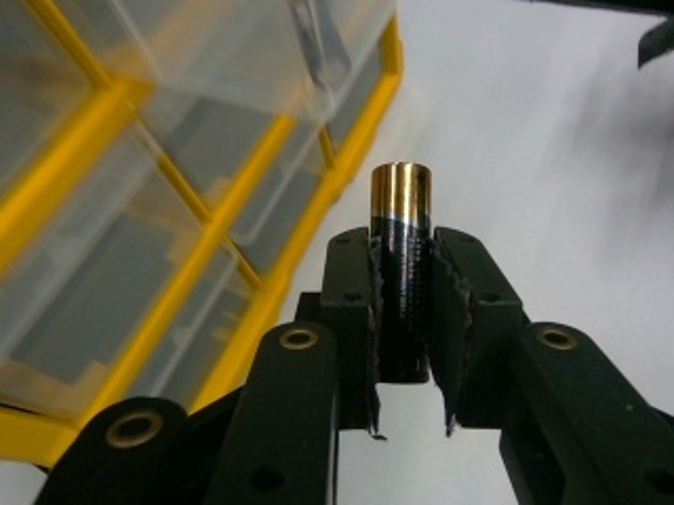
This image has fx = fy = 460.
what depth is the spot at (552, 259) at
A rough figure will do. 34 centimetres
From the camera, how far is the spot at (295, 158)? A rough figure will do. 30 centimetres
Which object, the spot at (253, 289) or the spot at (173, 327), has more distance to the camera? the spot at (253, 289)
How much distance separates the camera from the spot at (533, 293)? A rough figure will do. 33 centimetres
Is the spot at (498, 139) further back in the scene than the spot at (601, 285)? yes
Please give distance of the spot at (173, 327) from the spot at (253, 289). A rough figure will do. 9 centimetres
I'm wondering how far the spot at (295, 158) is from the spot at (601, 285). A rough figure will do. 24 centimetres
